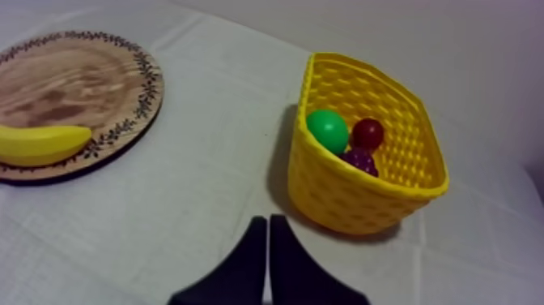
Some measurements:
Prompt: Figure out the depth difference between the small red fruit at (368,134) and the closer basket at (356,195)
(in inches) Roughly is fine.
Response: 5 inches.

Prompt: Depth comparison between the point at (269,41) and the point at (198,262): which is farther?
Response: The point at (269,41).

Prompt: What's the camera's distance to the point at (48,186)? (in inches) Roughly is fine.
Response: 9 inches.

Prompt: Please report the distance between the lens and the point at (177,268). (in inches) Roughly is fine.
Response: 10 inches.

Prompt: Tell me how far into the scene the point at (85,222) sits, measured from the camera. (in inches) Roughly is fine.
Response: 9 inches.

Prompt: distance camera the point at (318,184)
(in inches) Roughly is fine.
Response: 11 inches.

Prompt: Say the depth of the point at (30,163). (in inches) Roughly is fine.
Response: 9 inches.

